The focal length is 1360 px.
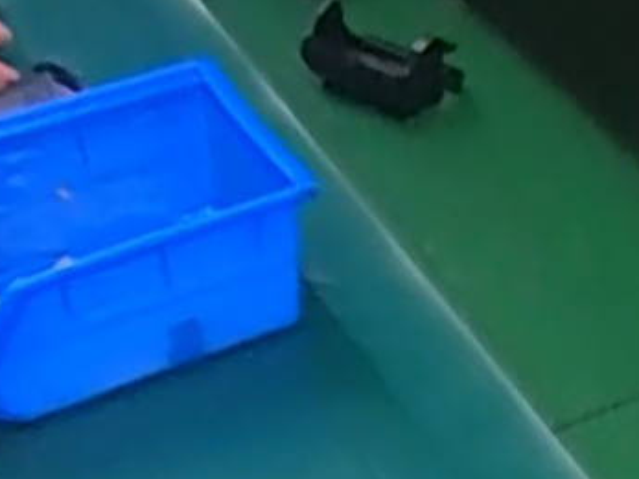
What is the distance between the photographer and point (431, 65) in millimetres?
668

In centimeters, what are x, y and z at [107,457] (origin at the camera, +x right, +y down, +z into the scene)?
(-7.8, 8.0, 50.8)

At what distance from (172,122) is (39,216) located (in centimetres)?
6.7

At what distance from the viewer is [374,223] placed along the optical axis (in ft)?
1.828

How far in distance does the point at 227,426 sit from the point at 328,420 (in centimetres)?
3.9

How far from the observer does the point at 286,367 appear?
1.778 ft

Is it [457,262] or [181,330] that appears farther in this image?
[457,262]

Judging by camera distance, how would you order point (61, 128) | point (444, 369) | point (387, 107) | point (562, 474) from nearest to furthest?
point (562, 474) < point (444, 369) < point (61, 128) < point (387, 107)

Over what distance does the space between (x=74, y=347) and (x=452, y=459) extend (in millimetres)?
142

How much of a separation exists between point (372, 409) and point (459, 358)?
3.9cm

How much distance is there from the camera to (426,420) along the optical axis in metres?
0.489

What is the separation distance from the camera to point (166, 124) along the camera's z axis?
1.894 feet

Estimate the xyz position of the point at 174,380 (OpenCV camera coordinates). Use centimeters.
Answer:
(-5.7, 5.5, 53.7)

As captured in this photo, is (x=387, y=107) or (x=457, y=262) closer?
(x=457, y=262)

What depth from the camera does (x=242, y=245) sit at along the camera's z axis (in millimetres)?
506

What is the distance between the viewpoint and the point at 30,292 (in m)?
0.468

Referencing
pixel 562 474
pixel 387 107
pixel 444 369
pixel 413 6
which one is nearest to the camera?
pixel 562 474

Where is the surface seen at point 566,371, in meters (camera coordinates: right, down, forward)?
(0.096, 0.051, 0.526)

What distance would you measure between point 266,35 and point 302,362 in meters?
0.391

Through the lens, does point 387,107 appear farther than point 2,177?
Yes

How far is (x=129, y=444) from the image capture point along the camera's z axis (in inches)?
20.20

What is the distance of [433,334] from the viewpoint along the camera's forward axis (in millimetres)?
512

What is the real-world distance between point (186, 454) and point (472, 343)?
114 millimetres
